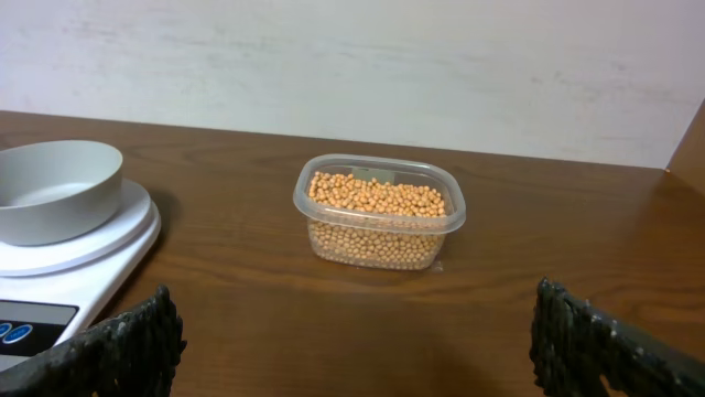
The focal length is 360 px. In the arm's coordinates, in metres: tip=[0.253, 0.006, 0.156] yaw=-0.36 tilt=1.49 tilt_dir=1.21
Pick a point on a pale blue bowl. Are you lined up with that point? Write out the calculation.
Pale blue bowl: at (55, 188)
Going straight down, the gripper lands: below the image
Error right in the image ≈ -0.282 m
Error up in the image ≈ 0.236 m
Image right, in the arm's axes = (cos(yaw), sin(yaw)) = (cos(-0.36), sin(-0.36)) = (0.936, -0.352)
Image up, in the arm's axes = (-sin(yaw), cos(yaw)) = (0.352, 0.936)
Move = error right × image right + error up × image up = -0.282 × (0.936, -0.352) + 0.236 × (0.352, 0.936) = (-0.181, 0.320) m
New position = tip + move = (0.253, 0.006) + (-0.181, 0.320) = (0.072, 0.326) m
Length of the move = √((-0.181)² + 0.320²) = 0.368 m
Lined up (within 0.02 m)? 0.368 ≥ 0.02, so no
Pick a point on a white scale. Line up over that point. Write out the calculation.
White scale: at (77, 259)
Going straight down, the gripper lands: below the image
Error right in the image ≈ -0.212 m
Error up in the image ≈ 0.154 m
Image right, in the arm's axes = (cos(yaw), sin(yaw)) = (cos(-0.36), sin(-0.36)) = (0.936, -0.352)
Image up, in the arm's axes = (-sin(yaw), cos(yaw)) = (0.352, 0.936)
Move = error right × image right + error up × image up = -0.212 × (0.936, -0.352) + 0.154 × (0.352, 0.936) = (-0.144, 0.219) m
New position = tip + move = (0.253, 0.006) + (-0.144, 0.219) = (0.109, 0.225) m
Length of the move = √((-0.144)² + 0.219²) = 0.262 m
Lined up already (within 0.02 m)? 0.262 ≥ 0.02, so no
